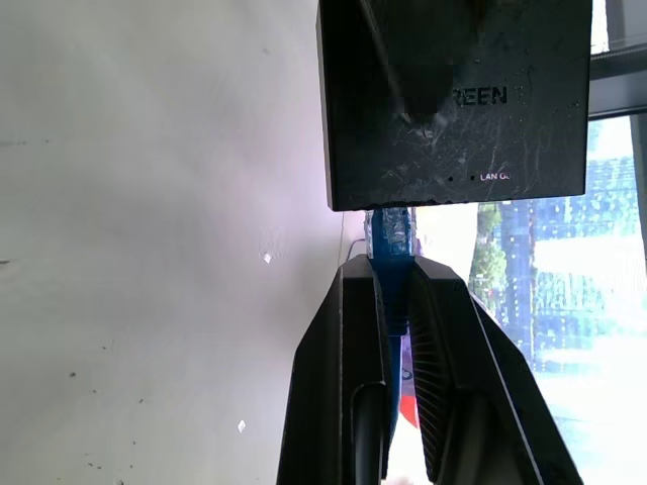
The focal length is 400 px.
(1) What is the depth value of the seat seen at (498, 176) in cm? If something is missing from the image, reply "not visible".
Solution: not visible
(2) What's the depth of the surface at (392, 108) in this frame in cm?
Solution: 7.1
